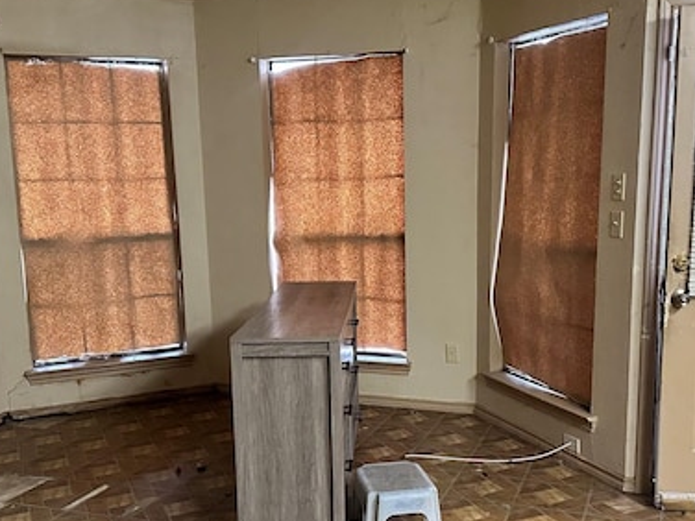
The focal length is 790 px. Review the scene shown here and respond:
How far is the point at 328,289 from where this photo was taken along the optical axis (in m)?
4.05

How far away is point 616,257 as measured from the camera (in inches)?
137

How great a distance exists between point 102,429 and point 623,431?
2933 mm

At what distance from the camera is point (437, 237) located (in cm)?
468

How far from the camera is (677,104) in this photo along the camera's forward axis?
3.21m

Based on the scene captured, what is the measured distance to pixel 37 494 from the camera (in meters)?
3.67

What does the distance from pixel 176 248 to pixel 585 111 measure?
108 inches

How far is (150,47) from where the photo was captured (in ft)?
16.4

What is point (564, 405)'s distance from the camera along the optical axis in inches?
152

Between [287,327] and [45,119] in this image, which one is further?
[45,119]

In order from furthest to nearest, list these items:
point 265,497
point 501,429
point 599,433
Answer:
point 501,429, point 599,433, point 265,497

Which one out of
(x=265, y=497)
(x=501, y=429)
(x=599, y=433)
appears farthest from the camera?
(x=501, y=429)

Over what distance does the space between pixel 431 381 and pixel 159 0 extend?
9.36 feet

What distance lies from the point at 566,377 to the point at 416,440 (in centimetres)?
89

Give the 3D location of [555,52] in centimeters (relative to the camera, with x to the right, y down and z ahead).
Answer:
(103, -102, 395)

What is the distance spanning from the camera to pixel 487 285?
454 centimetres

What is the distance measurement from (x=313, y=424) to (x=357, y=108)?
2477mm

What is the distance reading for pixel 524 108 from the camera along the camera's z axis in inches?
165

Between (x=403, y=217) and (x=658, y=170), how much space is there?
177 cm

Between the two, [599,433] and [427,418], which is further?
[427,418]

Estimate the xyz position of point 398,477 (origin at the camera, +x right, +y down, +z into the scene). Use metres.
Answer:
(0.20, 0.87, 3.08)

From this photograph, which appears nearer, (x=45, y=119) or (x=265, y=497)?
(x=265, y=497)

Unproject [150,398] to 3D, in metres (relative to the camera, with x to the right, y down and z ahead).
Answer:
(-1.29, 0.91, 5.16)
